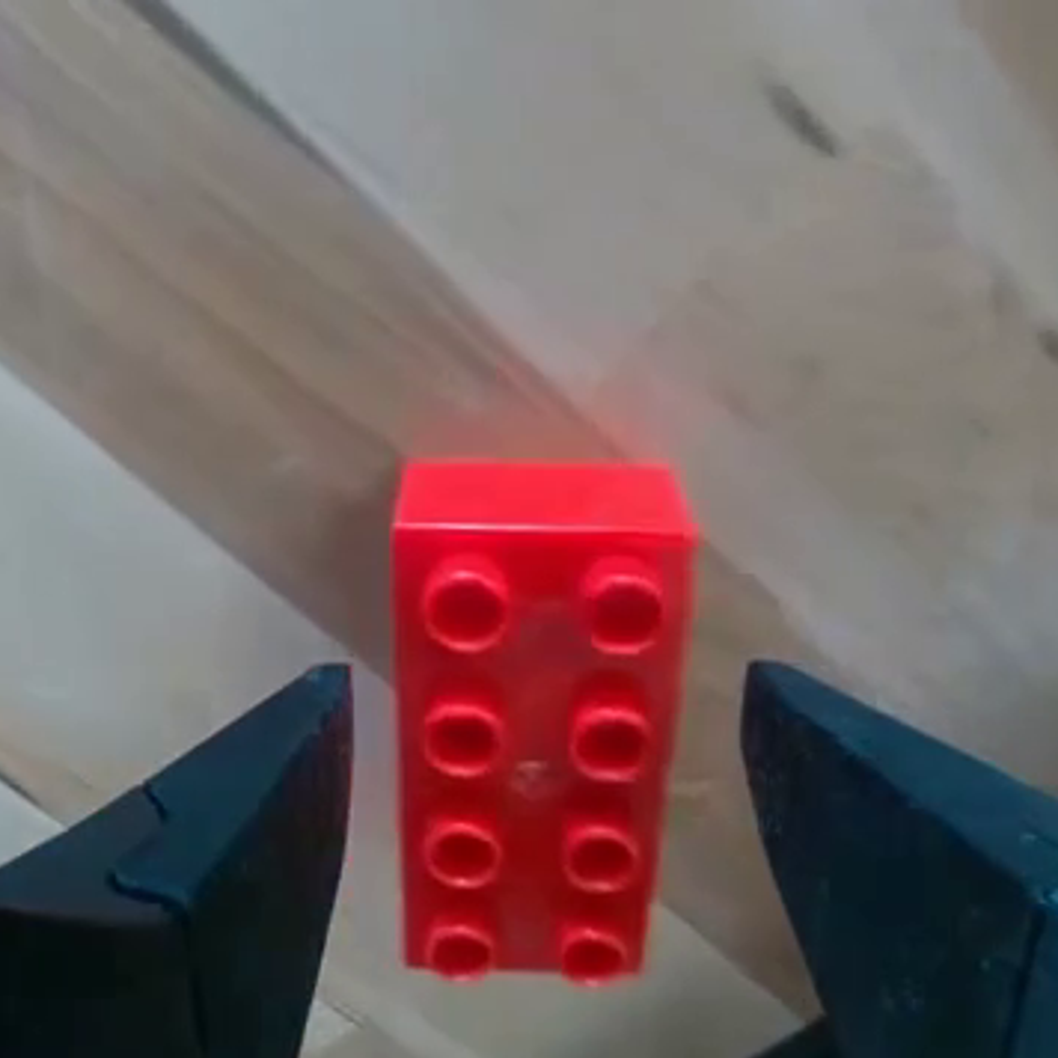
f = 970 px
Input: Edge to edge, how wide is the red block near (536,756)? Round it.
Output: 3 cm
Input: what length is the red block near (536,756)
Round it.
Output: 6 cm
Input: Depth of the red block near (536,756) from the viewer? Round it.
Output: 11 cm
